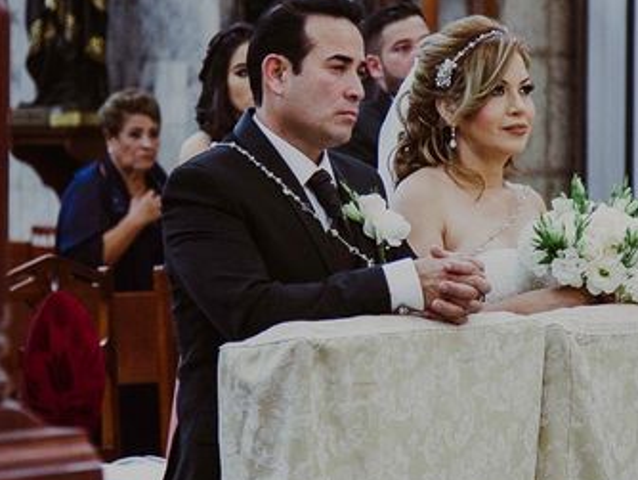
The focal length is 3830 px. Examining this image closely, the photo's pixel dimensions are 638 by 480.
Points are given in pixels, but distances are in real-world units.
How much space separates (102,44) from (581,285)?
11.2 meters

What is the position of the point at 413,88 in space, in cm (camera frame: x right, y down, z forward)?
(20, -33, 830)

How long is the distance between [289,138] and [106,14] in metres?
11.6

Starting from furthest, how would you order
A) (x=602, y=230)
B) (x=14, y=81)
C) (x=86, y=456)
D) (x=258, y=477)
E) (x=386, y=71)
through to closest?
(x=14, y=81) → (x=386, y=71) → (x=602, y=230) → (x=258, y=477) → (x=86, y=456)

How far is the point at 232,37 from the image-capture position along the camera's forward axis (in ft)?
35.7

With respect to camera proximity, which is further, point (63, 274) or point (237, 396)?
point (63, 274)

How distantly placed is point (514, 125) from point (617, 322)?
1.42m

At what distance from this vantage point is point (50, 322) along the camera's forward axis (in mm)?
8460

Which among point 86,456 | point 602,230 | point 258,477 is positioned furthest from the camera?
point 602,230

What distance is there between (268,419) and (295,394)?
9 cm

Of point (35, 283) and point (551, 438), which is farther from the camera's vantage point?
point (35, 283)

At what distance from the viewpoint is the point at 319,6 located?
7.10 m

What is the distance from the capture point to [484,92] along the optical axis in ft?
26.7

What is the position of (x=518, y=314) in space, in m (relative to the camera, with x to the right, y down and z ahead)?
(0.37, 0.14, 7.01)

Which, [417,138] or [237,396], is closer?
[237,396]

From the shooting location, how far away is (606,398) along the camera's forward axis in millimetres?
6635

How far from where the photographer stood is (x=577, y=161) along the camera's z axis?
16.1 meters

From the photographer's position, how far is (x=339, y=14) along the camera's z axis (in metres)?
7.09

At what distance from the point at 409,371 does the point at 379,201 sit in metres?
0.89

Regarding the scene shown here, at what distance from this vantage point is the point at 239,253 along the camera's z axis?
6568mm

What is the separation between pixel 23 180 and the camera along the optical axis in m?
19.7

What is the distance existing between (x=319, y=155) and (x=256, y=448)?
3.67 ft

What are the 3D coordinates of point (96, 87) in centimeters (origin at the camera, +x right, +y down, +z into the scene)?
(-106, -73, 1834)
